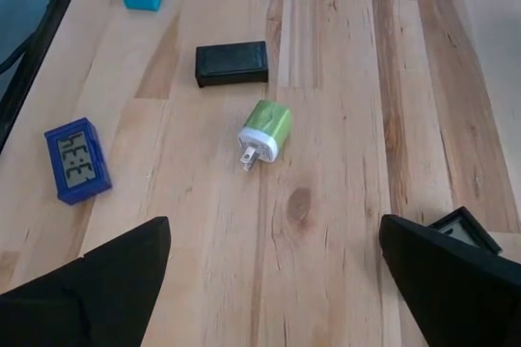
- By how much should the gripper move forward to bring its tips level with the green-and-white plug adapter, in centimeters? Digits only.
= 12.3
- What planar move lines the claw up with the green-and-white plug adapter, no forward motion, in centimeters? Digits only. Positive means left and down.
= +0.1, -0.7
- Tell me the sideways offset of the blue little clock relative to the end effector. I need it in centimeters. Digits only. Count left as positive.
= +14.6
